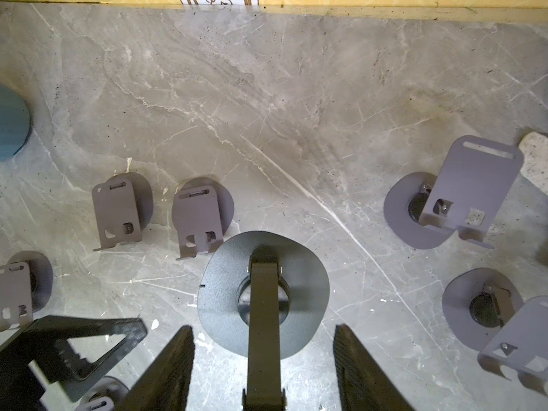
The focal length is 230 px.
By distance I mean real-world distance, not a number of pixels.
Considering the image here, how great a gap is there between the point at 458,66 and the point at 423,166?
131mm

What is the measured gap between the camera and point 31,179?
1.070 ft

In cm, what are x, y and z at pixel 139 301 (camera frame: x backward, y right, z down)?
(-30.4, -18.4, 12.3)

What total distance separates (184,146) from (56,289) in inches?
10.43

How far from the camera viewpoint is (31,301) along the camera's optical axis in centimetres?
29.1

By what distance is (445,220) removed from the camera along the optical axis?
232 millimetres

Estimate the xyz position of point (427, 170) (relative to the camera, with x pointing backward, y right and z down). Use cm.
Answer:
(-30.1, 19.0, -4.1)

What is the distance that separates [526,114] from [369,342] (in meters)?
0.322

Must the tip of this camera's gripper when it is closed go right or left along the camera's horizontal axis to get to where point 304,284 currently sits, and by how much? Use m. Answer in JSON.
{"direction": "right", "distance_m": 0.025}

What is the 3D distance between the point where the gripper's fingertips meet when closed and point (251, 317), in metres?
0.021

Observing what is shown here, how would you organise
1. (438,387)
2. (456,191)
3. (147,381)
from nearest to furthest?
1. (147,381)
2. (456,191)
3. (438,387)

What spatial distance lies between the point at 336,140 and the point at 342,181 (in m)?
0.050

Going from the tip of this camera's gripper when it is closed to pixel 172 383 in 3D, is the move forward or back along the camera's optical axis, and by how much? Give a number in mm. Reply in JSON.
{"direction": "back", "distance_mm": 17}

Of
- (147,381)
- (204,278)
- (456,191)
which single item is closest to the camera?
(147,381)

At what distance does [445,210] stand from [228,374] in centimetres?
30.3

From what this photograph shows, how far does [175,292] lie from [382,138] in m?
0.330

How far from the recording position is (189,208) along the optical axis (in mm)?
292

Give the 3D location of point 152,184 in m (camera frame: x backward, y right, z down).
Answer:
(-0.316, -0.172, -0.027)

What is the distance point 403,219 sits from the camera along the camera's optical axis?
0.296 meters

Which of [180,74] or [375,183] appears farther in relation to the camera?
[180,74]

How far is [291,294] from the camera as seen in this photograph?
6.15 inches

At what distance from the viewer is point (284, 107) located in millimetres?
316

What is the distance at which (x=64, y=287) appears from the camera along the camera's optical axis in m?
0.310

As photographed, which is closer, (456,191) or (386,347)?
(456,191)

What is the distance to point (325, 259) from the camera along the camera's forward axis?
29.7 centimetres

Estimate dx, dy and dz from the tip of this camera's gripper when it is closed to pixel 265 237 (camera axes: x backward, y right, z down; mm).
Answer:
(-59, -1, -32)

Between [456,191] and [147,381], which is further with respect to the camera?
[456,191]
